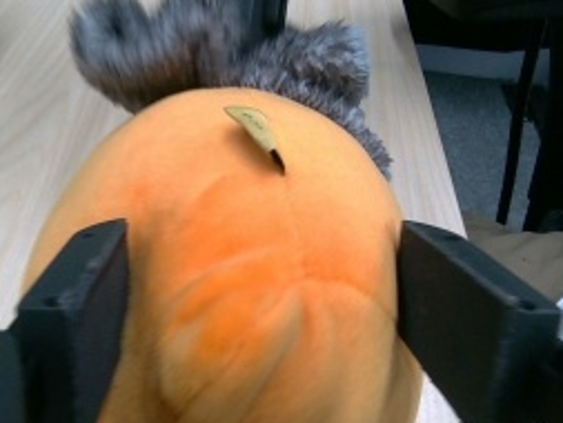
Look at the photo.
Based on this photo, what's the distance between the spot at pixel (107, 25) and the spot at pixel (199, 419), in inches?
4.4
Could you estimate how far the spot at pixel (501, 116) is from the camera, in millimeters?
1401
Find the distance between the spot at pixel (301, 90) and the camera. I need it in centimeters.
15.9
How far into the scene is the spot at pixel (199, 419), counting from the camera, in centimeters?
7.9
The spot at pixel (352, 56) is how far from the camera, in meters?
0.158
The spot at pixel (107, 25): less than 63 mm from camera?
no
